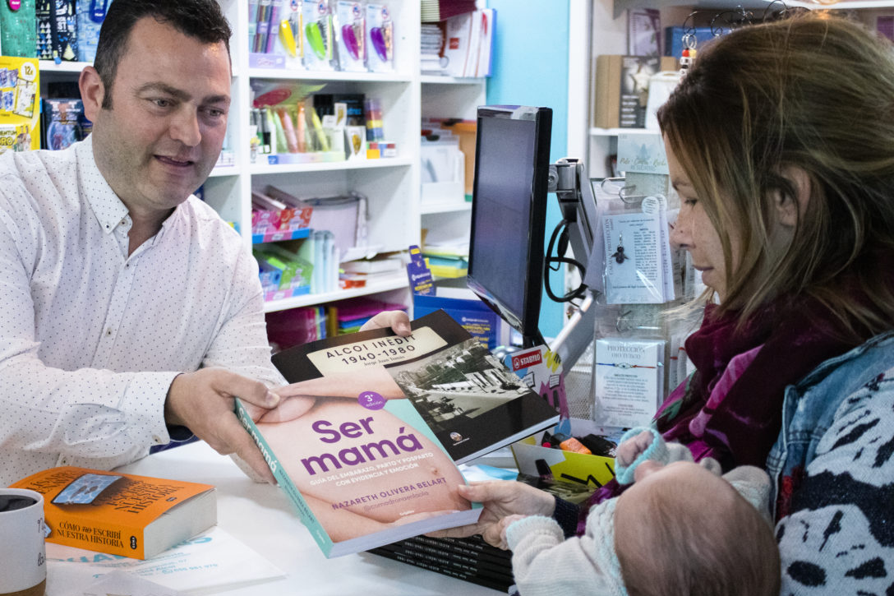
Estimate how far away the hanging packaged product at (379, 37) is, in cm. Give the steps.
Opposite edges: (378, 3), (379, 71)
Real size ≈ 29.2 cm
Apparent size = sqrt((379 - 378)^2 + (71 - 3)^2) = 68 px
Focal length ≈ 910 px
Distance = focal length * real size / apparent size = 910 * 29.2 / 68 = 390.8 cm
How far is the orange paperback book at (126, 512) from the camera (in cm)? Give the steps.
Opposite edges: (11, 486), (216, 512)
Real size ≈ 27.7 cm
Apparent size = sqrt((216 - 11)^2 + (512 - 486)^2) = 207 px
Distance = focal length * real size / apparent size = 910 * 27.7 / 207 = 121.8 cm
